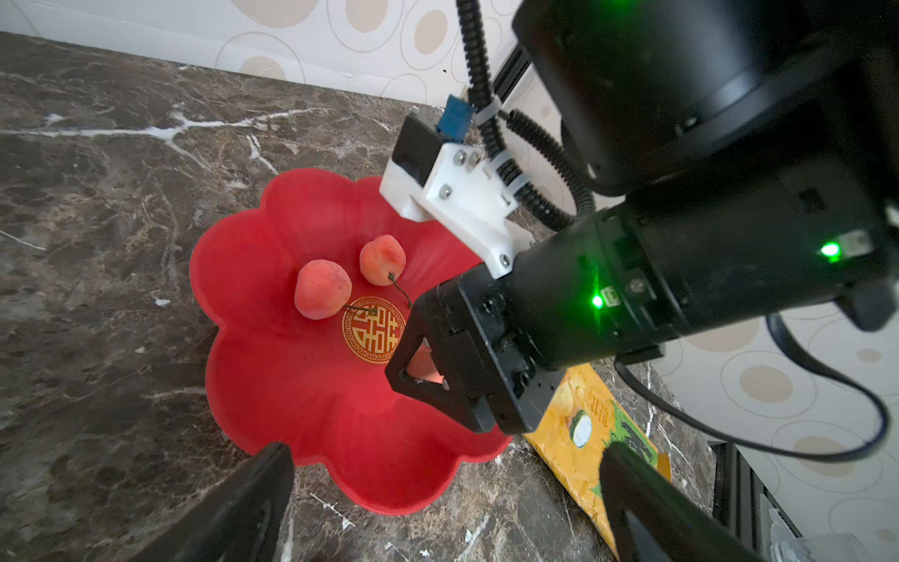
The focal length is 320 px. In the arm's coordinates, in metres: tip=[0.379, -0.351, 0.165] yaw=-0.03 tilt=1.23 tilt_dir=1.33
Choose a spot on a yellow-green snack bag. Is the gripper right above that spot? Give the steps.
Yellow-green snack bag: pixel (584, 427)
Spot straight below the gripper: (319, 513)
Error right in the image ≈ 0.243 m
Error up in the image ≈ 0.079 m
Image right, in the arm's axes = (cos(yaw), sin(yaw)) = (cos(-0.03), sin(-0.03)) = (1.000, -0.030)
Image up, in the arm's axes = (-sin(yaw), cos(yaw)) = (0.030, 1.000)
Move = error right * image right + error up * image up = 0.243 * (1.000, -0.030) + 0.079 * (0.030, 1.000) = (0.245, 0.072) m
Goal = tip + move = (0.379, -0.351) + (0.245, 0.072) = (0.624, -0.279) m
Distance to move = sqrt(0.245^2 + 0.072^2) = 0.255 m
Lined up (within 0.02 m)? 0.255 >= 0.02, so no
